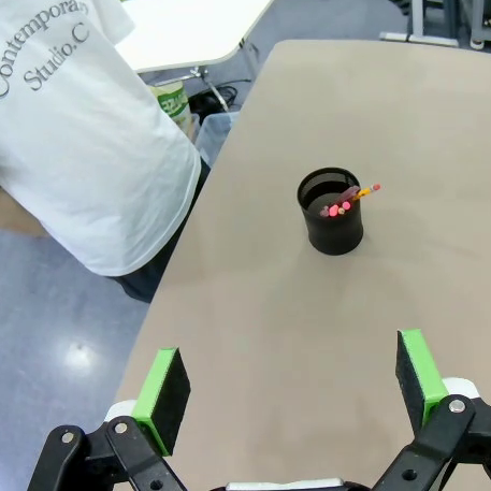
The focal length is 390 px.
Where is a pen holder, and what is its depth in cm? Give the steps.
Location: (334, 235)
Edge pixels: (326, 167), (333, 253)
Span in pixels = sqrt((333 - 326)^2 + (253 - 167)^2) = 86 px
Real span: about 12.1 cm
Depth = focal length * real span / span in pixels = 390 * 12.1 / 86 = 54.9 cm
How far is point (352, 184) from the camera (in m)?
0.517
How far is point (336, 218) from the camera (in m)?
0.482
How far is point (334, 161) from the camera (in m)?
0.652
